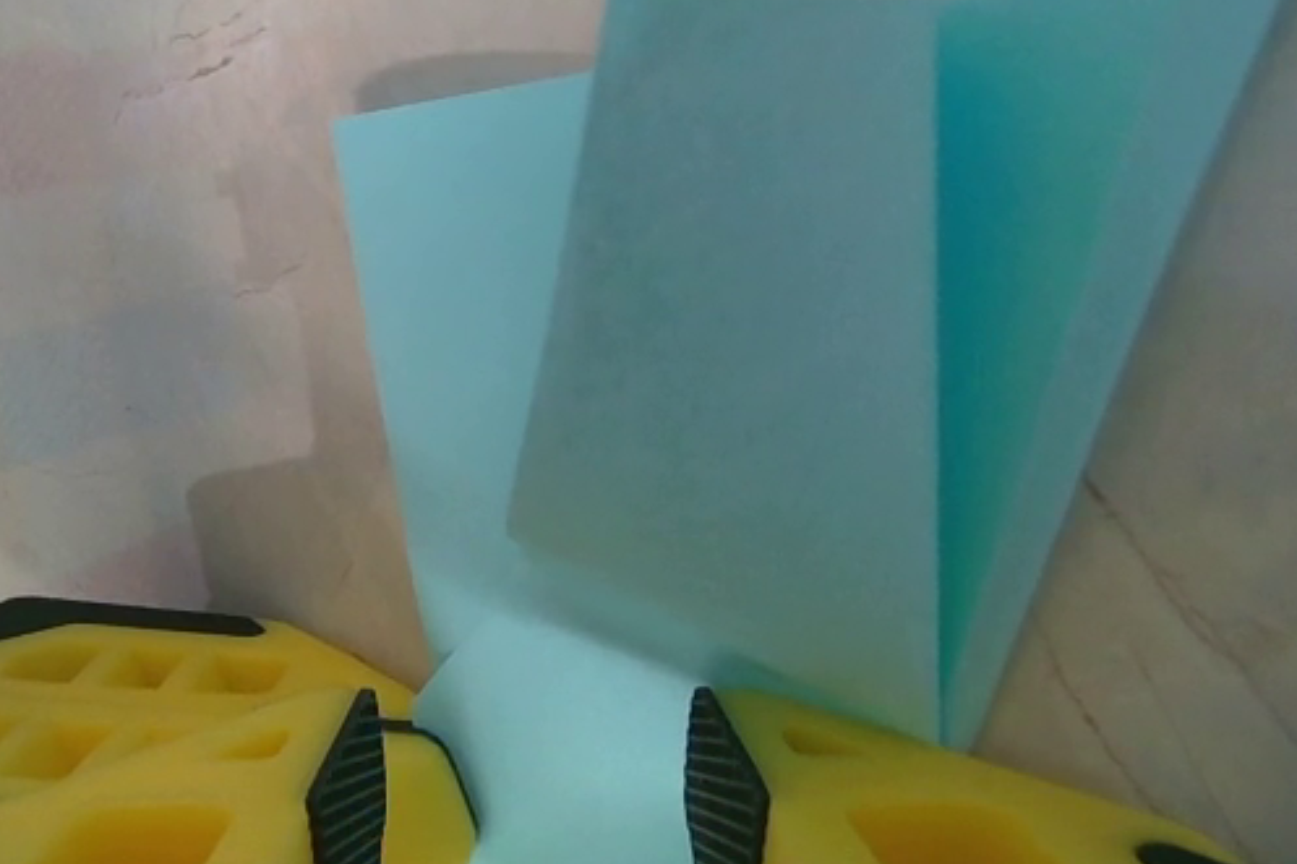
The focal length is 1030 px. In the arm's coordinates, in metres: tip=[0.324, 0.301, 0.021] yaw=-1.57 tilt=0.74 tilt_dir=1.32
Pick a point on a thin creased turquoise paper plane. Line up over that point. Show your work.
Thin creased turquoise paper plane: pixel (755, 311)
Going straight down, the gripper lands at: (602, 691)
Gap right in the image ≈ 0.016 m
Gap up in the image ≈ 0.041 m
Image right, in the arm's axes = (cos(yaw), sin(yaw)) = (cos(-1.57), sin(-1.57)) = (0.001, -1.000)
Image up, in the arm's axes = (-sin(yaw), cos(yaw)) = (1.000, 0.001)
Move = gap right · image right + gap up · image up = 0.016 · (0.001, -1.000) + 0.041 · (1.000, 0.001) = (0.041, -0.016) m
Target = tip + move = (0.324, 0.301) + (0.041, -0.016) = (0.365, 0.285) m
Length of the move = √(0.041² + (-0.016)²) = 0.044 m
Already lined up (within 0.02 m)? 0.044 ≥ 0.02, so no
